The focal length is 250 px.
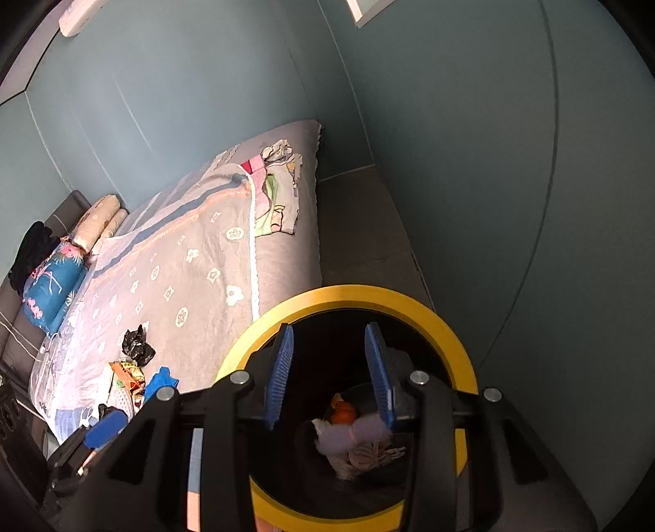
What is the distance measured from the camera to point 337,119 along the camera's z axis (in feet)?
4.592

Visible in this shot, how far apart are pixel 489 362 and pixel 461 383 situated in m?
0.249

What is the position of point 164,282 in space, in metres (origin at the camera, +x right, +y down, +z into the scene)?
(-0.445, 0.046, 0.573)

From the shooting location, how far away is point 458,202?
1.229ft

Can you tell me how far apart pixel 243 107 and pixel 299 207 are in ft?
3.829

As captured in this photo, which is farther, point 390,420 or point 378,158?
point 378,158

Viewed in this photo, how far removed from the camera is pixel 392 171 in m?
1.013

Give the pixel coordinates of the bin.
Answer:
[352,442]

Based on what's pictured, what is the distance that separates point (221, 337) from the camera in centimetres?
37.6

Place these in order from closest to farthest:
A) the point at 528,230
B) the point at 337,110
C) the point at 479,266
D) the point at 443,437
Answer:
the point at 443,437 → the point at 528,230 → the point at 479,266 → the point at 337,110

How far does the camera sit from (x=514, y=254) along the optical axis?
0.744ft

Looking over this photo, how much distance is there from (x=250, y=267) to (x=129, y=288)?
0.548 m

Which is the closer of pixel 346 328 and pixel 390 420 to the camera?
pixel 390 420

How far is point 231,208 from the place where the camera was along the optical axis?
62.5 cm

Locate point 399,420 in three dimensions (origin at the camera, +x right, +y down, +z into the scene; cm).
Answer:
(2.1, 4.7, 6.4)

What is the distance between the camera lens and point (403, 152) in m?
0.672

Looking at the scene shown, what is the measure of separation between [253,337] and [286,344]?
7.97 inches

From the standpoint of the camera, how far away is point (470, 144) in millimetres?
253
